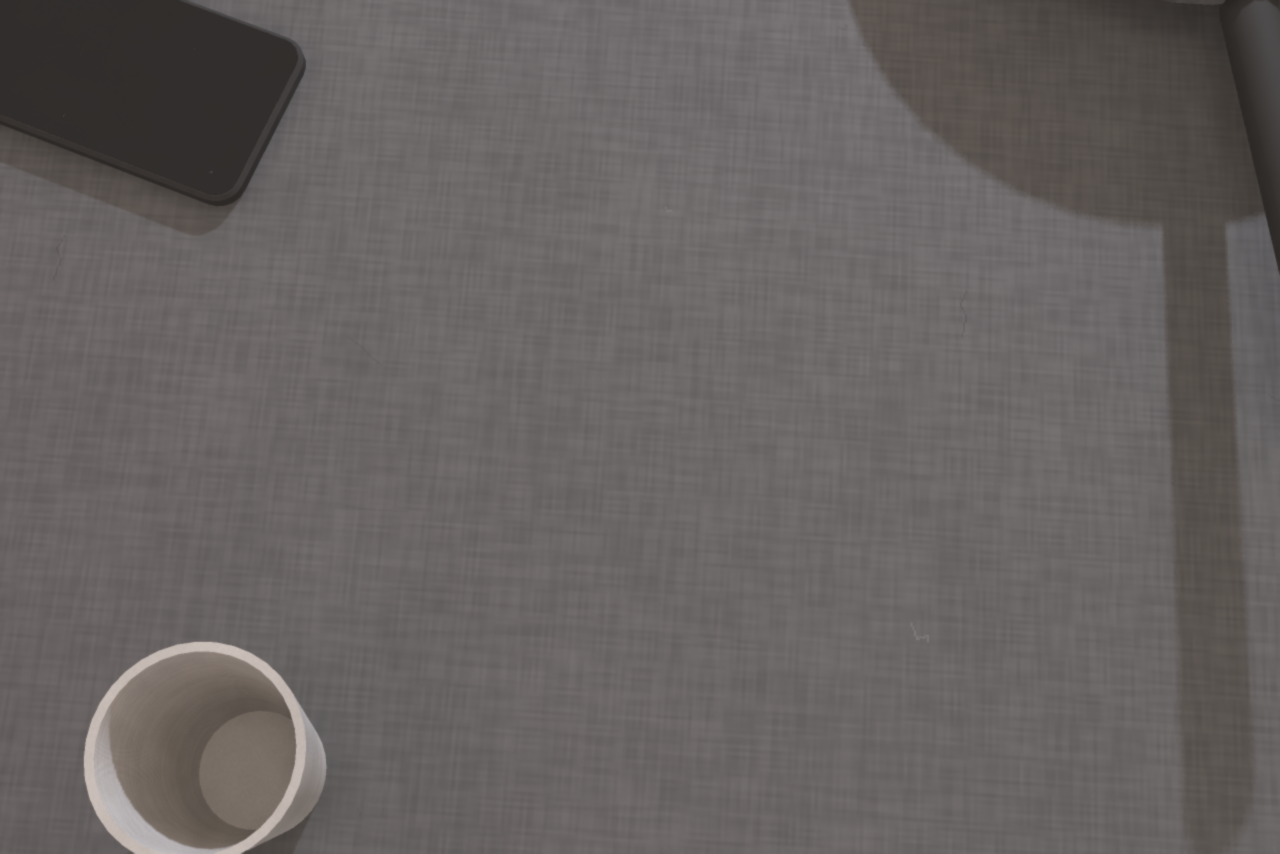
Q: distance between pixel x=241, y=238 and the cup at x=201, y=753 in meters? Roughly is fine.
0.20 m
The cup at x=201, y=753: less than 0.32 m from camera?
no
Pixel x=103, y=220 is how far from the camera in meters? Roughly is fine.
0.64 m
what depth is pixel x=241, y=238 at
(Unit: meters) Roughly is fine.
0.64 m
